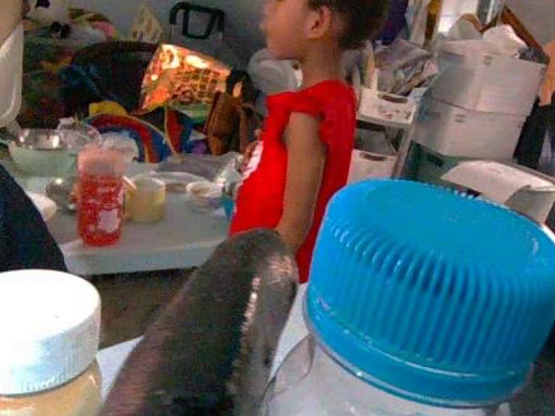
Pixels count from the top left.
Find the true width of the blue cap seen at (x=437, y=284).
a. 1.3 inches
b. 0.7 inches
a
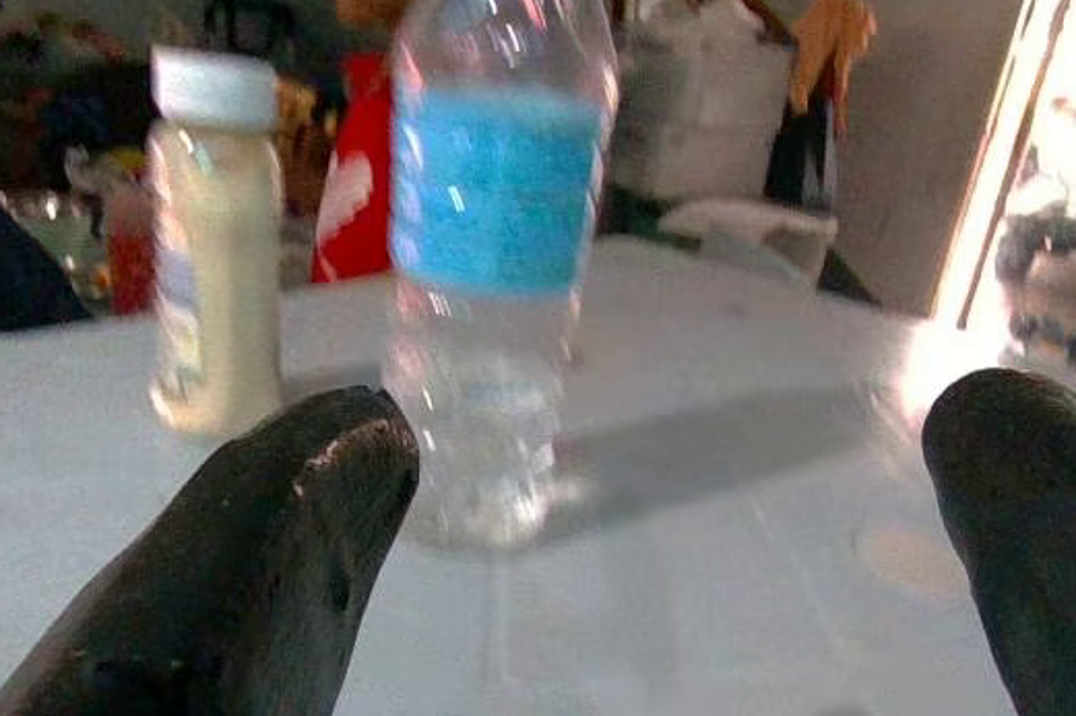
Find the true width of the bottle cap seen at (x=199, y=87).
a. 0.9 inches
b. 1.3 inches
a
